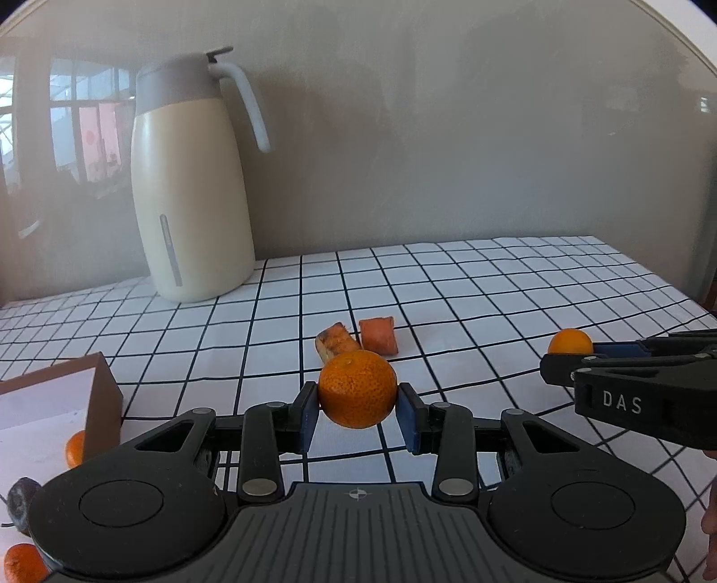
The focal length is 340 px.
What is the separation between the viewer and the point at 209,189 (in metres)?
0.303

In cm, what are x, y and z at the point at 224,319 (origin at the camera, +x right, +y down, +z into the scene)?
(-13.4, 0.9, 31.7)

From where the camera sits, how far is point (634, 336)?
0.847 feet

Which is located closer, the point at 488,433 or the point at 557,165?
the point at 488,433

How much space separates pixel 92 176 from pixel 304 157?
0.325m

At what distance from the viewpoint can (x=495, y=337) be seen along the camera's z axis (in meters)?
0.277

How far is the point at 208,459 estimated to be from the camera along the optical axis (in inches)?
3.08

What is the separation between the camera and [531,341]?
0.879ft

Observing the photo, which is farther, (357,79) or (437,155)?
(437,155)

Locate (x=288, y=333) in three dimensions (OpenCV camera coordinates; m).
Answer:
(-0.063, 0.020, 0.294)

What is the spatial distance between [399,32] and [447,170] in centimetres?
21.3

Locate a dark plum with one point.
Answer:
(20, 498)

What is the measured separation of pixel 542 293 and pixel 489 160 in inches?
8.86

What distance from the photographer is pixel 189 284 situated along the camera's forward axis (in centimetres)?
33.0

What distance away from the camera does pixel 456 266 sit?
40.2 cm

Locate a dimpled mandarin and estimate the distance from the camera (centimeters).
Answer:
(357, 388), 14.0 centimeters

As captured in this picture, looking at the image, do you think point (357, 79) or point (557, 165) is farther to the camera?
point (557, 165)

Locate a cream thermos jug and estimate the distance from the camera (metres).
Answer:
(191,180), 0.287 metres

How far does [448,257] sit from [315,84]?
28.7 cm

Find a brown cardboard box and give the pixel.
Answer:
(54, 408)

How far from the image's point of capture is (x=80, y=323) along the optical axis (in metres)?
0.316
